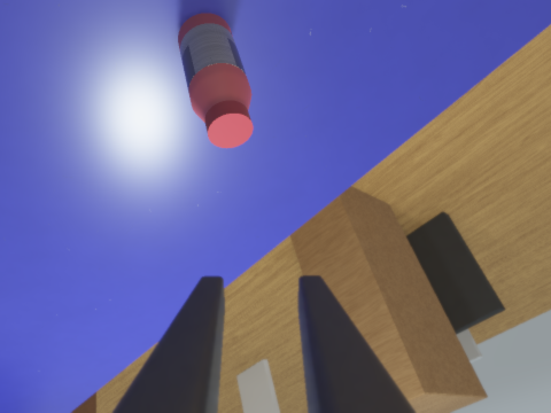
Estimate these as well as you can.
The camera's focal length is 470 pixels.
**Question:** Give me the range from the camera to the bottle near <216, 79>. Don't use digits.
**Answer:** Thirty centimetres.

**Question:** What is the distance between the spot at <377, 220> and the bottle near <216, 79>, measured point to point? Don't use digits.
**Answer:** One hundred eighty-one centimetres.

**Question:** Please estimate how far the spot at <317, 341> lies from the spot at <363, 278>. Don't use digits.
**Answer:** One hundred sixty-seven centimetres.

**Question:** How far does the camera sit from the spot at <450, 197>? Don't use digits.
**Answer:** Two hundred thirty-eight centimetres.

